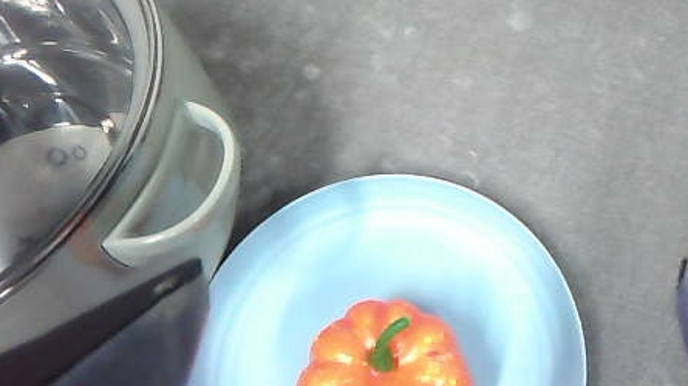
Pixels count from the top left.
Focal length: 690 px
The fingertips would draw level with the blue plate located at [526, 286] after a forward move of 20.8 cm.
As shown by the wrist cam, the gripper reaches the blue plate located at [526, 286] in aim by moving down.
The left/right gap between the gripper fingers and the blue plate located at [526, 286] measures 4.5 cm to the right.
